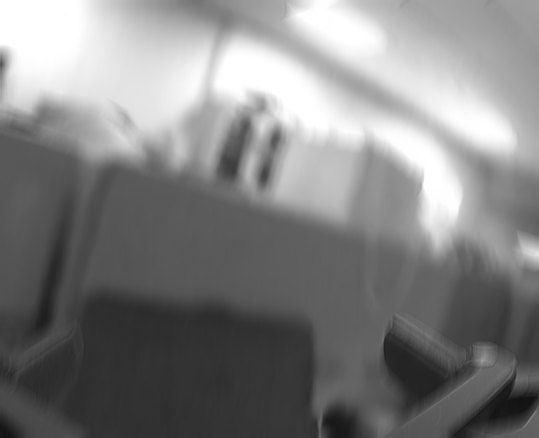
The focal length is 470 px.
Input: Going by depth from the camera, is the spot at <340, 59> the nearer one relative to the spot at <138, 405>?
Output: no
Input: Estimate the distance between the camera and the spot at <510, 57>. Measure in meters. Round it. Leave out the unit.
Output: 3.0
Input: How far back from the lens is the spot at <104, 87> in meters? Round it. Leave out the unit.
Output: 3.5
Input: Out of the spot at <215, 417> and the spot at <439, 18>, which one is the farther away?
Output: spot at <439, 18>
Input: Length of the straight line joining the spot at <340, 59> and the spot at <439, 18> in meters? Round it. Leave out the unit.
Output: 1.5
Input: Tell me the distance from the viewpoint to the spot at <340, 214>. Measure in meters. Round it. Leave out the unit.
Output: 0.4
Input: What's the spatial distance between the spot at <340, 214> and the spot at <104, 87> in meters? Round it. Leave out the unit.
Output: 3.6
